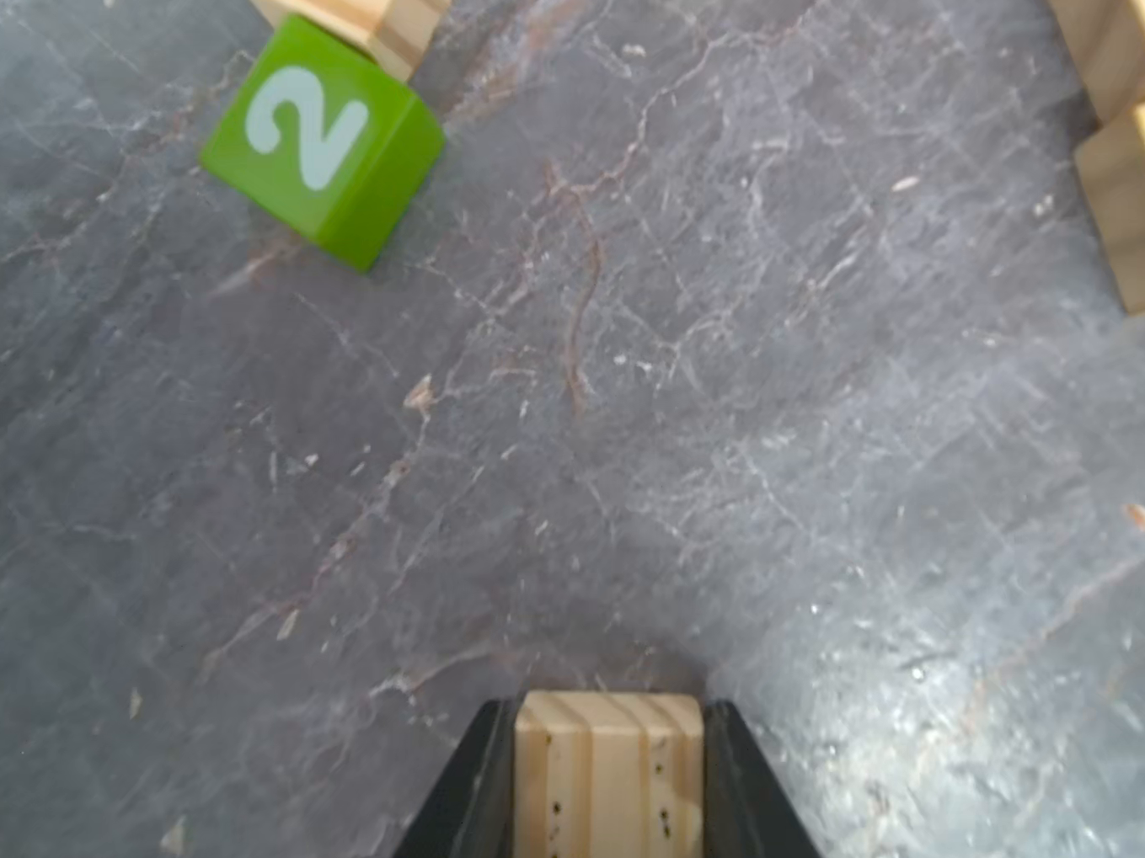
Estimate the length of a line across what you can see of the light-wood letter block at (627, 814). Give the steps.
Actual span ≈ 2.7 cm
Edges: (514, 814), (702, 814)
Span in pixels = 702 − 514 = 188 px
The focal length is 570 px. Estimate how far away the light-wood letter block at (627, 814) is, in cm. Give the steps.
Distance from the camera = focal length × actual span ÷ span in pixels = 570 × 2.7 ÷ 188 = 8.2 cm
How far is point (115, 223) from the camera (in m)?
0.114
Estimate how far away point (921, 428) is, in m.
0.100
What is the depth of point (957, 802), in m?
0.096
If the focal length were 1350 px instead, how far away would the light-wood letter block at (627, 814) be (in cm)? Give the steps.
Distance from the camera = focal length × actual span ÷ span in pixels = 1350 × 2.7 ÷ 188 = 19.4 cm
